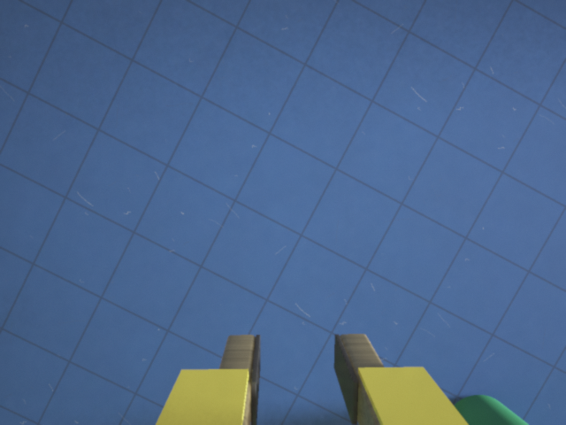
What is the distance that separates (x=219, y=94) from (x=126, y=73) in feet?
0.21

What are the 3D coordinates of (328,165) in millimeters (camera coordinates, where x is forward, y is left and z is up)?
(228, -31, 32)

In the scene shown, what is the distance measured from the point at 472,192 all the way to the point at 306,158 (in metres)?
0.12

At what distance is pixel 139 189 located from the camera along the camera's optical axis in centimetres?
22.7

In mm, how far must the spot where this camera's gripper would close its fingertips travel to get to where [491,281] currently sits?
172

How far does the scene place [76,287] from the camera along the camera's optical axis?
0.23m

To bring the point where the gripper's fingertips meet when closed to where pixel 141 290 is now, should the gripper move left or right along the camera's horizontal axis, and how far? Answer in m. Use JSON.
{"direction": "left", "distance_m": 0.103}

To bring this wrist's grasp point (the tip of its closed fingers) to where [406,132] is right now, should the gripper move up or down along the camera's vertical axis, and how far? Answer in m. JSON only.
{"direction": "up", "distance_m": 0.110}

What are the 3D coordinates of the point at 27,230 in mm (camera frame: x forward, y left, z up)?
(228, 173, -12)

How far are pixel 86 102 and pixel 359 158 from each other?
18.6 centimetres

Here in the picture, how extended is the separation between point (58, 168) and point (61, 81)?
58 mm

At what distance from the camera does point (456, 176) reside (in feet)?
0.75

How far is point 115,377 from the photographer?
23.5 cm

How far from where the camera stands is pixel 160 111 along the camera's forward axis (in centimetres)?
22.4

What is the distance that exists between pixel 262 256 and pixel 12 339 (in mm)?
183

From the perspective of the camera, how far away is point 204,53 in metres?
0.22

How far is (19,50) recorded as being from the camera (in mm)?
220

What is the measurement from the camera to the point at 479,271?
23.4cm

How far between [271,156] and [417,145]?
3.94 inches

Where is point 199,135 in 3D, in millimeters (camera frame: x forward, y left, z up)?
(225, 56, 51)

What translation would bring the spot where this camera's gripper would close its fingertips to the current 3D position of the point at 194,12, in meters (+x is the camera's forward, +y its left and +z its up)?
(0.085, 0.064, 0.187)

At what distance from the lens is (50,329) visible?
0.23m
